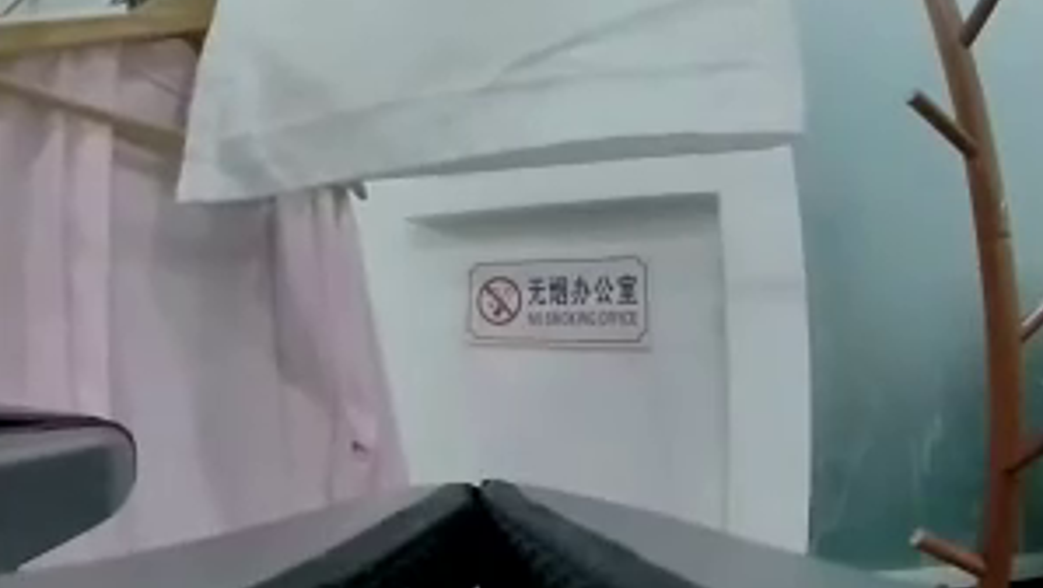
The no-smoking sign and the pink garment: which one is nearer to the camera?
Answer: the pink garment
What's the physical length of the no-smoking sign? Round it.
Answer: about 25 cm
What's the actual width across the no-smoking sign? Round it.
Answer: about 12 cm
